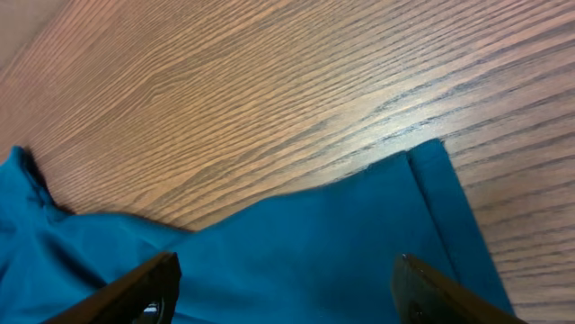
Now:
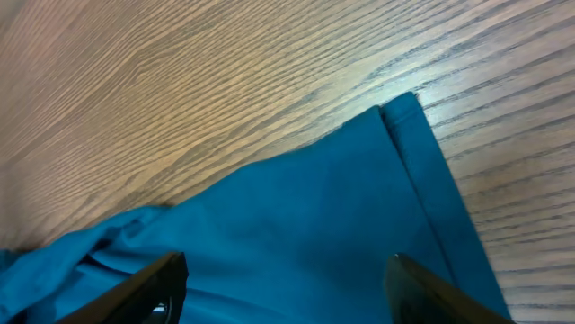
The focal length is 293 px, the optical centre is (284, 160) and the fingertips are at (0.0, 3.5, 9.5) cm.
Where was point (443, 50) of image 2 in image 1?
[447, 89]
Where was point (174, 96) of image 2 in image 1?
[187, 119]
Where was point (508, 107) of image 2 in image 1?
[507, 145]
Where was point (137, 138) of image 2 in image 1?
[148, 156]
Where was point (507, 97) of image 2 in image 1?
[507, 136]
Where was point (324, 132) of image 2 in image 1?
[331, 160]
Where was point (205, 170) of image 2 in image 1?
[214, 191]
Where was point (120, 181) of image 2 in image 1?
[129, 198]
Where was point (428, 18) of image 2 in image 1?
[432, 58]
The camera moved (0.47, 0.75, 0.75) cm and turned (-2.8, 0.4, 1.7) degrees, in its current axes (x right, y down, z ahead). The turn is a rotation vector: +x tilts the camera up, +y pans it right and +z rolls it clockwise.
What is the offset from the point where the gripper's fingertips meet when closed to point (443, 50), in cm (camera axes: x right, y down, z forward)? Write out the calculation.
Same point in image 1: (447, 89)
Lens distortion: small
Corrected for the turn = (447, 89) rotated by (2.8, -0.4, -1.7) degrees = (444, 69)
Disparity in y = 69 - 50 = 19 px
Pixels from centre = 69 - 160 = -91 px
Depth = (focal length * move down - pixels from centre * move ahead) / disparity = (293 * 0.75 - (-91) * 0.75) / 19 = (219.75 - (-68.25)) / 19 = 288 / 19 = 15.2 cm
Right of the camera = (x - centre x) * depth / focal length = (443 - 284) * 15.2 / 293 = 8.2 cm
Down from the camera = (y - centre y) * depth / focal length = (50 - 160) * 15.2 / 293 = -5.7 cm
Offset = (right, down, depth) - fingertips = (8.2, -5.7, 15.2) - (0.0, 3.5, 9.5) = (8.2, -9.2, 5.7) cm
If I closed now, would that point be between the fingertips? no
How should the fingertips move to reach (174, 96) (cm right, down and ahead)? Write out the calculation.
Same point in image 1: (187, 119)
Lens distortion: small
Corrected for the turn = (187, 119) rotated by (2.8, -0.4, -1.7) degrees = (183, 107)
Disparity in y = 107 - 96 = 11 px
Pixels from centre = 107 - 160 = -53 px
Depth = (focal length * move down - pixels from centre * move ahead) / disparity = (293 * 0.75 - (-53) * 0.75) / 11 = (219.75 - (-39.75)) / 11 = 259.5 / 11 = 23.6 cm
Right of the camera = (x - centre x) * depth / focal length = (174 - 284) * 23.6 / 293 = -8.9 cm
Down from the camera = (y - centre y) * depth / focal length = (96 - 160) * 23.6 / 293 = -5.2 cm
Offset = (right, down, depth) - fingertips = (-8.9, -5.2, 23.6) - (0.0, 3.5, 9.5) = (-8.9, -8.7, 14.1) cm
If I closed now, would that point be between the fingertips? no
